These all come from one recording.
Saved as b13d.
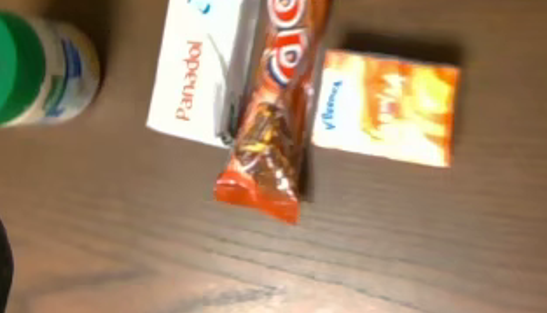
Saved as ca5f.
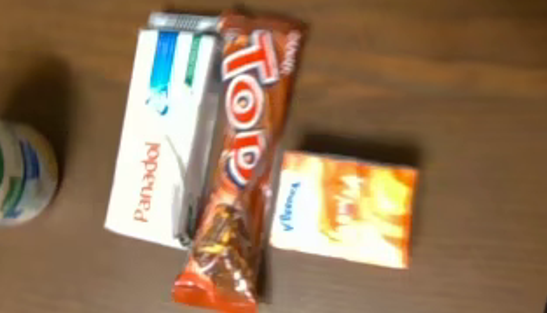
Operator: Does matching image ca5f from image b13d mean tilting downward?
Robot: No.
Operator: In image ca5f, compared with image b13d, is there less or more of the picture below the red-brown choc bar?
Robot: Less.
